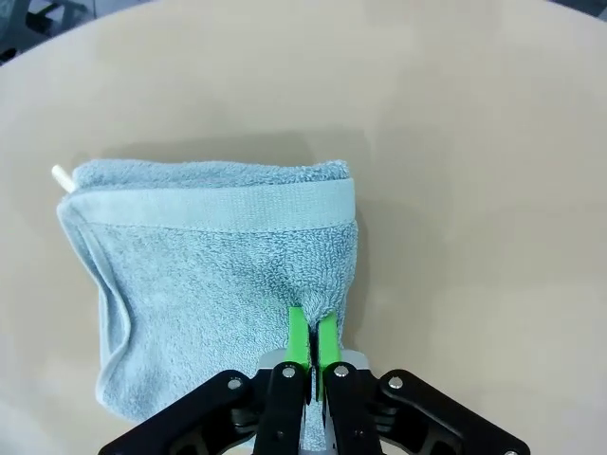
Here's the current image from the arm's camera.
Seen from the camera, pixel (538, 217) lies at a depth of 16.4cm.
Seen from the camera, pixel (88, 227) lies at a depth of 15.7cm.
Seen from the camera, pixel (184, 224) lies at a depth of 14.2cm.
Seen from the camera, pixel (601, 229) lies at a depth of 15.7cm.
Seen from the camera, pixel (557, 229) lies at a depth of 16.3cm.
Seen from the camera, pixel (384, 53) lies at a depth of 16.6cm.
